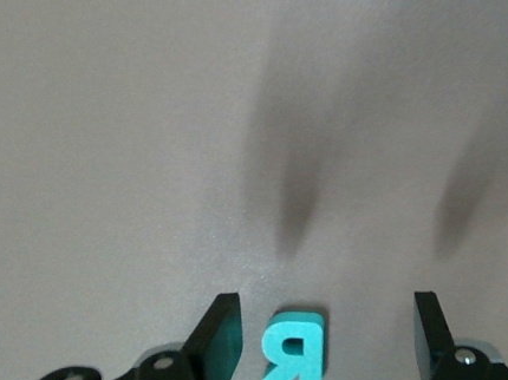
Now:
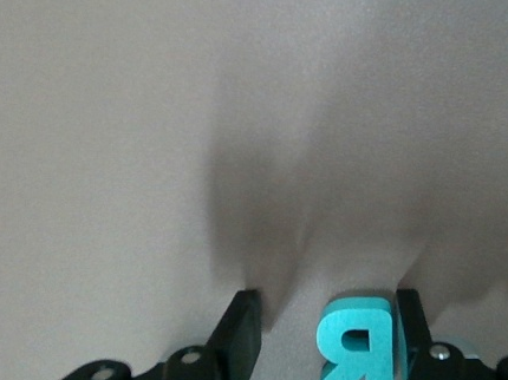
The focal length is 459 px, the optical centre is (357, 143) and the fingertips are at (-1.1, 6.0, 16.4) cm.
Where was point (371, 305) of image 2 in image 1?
[307, 319]
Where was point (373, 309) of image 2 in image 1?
[308, 322]
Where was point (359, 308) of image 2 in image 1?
[297, 321]
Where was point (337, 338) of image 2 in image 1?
[279, 344]
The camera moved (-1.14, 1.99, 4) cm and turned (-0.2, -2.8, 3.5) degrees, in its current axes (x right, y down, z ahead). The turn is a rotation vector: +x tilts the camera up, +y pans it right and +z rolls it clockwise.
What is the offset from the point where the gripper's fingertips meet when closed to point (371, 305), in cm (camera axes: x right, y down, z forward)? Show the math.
Same point in image 1: (307, 319)
Lens distortion: small
With the camera's turn undone = (307, 319) rotated by (0.2, 2.8, -3.5) degrees = (340, 319)
Disparity in x = 340 - 371 = -31 px
Pixels from centre = 340 - 357 = -17 px
Depth = (focal length × move right - pixels from centre × move ahead) / disparity = (459 × (-1.14) - (-17) × 4) / (-31) = (-523.26 - (-68)) / (-31) = -455.26 / (-31) = 14.7 cm
Right of the camera = (x - centre x) × depth / focal length = (371 - 357) × 14.7 / 459 = 0.4 cm
Down from the camera = (y - centre y) × depth / focal length = (305 - 143) × 14.7 / 459 = 5.2 cm
Offset = (right, down, depth) - fingertips = (0.4, 5.2, 14.7) - (-1.1, 6.0, 16.4) = (1.5, -0.8, -1.7) cm
Between the fingers? yes
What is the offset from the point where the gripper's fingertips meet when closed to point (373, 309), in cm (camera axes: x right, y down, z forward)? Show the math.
Same point in image 1: (308, 322)
Lens distortion: small
With the camera's turn undone = (308, 322) rotated by (0.2, 2.8, -3.5) degrees = (342, 322)
Disparity in x = 342 - 373 = -31 px
Pixels from centre = 342 - 357 = -15 px
Depth = (focal length × move right - pixels from centre × move ahead) / disparity = (459 × (-1.14) - (-15) × 4) / (-31) = (-523.26 - (-60)) / (-31) = -463.26 / (-31) = 14.9 cm
Right of the camera = (x - centre x) × depth / focal length = (373 - 357) × 14.9 / 459 = 0.5 cm
Down from the camera = (y - centre y) × depth / focal length = (309 - 143) × 14.9 / 459 = 5.4 cm
Offset = (right, down, depth) - fingertips = (0.5, 5.4, 14.9) - (-1.1, 6.0, 16.4) = (1.6, -0.6, -1.5) cm
Between the fingers? yes
